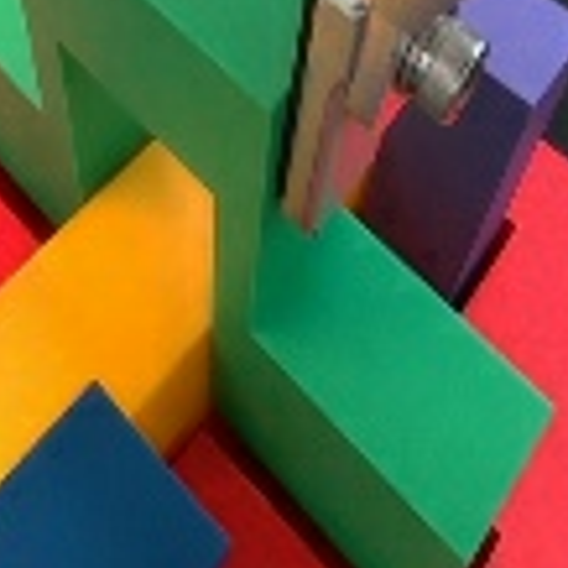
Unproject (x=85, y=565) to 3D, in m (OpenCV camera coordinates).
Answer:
(-0.029, 0.031, 0.119)

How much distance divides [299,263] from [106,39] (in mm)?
53

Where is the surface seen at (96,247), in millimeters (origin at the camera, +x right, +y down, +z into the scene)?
(-42, -6, 179)

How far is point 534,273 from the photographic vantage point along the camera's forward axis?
9.41 inches

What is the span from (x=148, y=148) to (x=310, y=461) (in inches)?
2.66

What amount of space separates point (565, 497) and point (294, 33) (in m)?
0.129

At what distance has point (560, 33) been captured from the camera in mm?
199

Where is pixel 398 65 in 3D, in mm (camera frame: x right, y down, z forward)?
(14, -21, 104)

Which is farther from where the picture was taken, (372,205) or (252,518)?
(372,205)

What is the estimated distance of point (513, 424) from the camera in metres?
0.156

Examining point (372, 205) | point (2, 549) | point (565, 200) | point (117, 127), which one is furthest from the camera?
point (565, 200)

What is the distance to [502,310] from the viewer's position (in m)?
0.231

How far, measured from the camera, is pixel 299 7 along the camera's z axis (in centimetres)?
11.8

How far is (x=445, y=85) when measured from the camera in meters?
0.104

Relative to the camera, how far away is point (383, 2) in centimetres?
9.9

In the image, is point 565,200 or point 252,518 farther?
point 565,200

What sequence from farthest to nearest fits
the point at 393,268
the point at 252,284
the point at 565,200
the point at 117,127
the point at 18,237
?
the point at 565,200
the point at 18,237
the point at 117,127
the point at 393,268
the point at 252,284

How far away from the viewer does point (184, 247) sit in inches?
7.26

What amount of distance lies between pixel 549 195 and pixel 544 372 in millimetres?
48

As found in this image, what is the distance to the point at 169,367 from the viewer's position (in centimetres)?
17.0

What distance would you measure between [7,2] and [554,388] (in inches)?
6.07

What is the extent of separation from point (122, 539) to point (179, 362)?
52mm

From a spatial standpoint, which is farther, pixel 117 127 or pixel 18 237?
pixel 18 237
